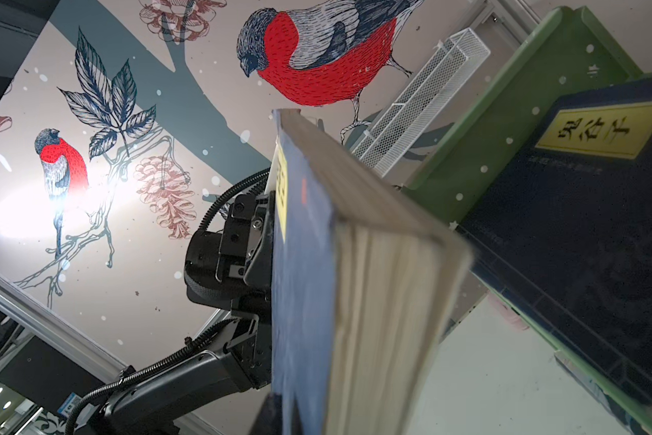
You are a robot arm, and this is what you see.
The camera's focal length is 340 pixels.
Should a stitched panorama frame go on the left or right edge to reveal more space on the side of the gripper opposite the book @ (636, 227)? left
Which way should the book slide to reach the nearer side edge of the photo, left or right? right
